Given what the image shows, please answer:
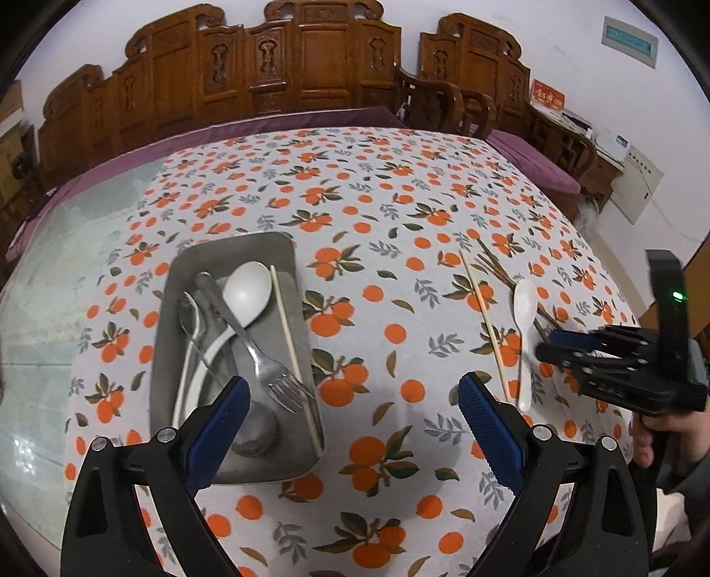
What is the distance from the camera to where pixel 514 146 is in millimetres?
937

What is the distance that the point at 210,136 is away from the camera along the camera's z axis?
80.5cm

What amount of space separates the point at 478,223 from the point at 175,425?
0.434m

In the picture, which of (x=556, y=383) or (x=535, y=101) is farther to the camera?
(x=535, y=101)

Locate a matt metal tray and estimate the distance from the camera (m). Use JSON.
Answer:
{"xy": [231, 253], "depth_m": 0.247}

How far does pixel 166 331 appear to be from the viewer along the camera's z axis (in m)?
0.187

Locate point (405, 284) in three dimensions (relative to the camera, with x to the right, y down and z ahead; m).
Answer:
(0.055, -0.019, 0.286)

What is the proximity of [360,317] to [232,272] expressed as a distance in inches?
5.58

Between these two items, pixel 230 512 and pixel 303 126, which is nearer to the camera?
pixel 230 512

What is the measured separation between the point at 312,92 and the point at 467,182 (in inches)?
36.66

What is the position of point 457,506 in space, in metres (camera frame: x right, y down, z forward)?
(0.082, 0.162, 0.160)

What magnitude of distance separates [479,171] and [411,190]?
0.217 m

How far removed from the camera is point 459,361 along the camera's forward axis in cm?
23.7

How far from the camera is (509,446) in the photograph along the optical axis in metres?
0.067

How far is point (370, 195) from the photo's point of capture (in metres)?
0.382

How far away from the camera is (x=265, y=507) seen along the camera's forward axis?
0.505 ft

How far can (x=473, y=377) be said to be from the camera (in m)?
0.106
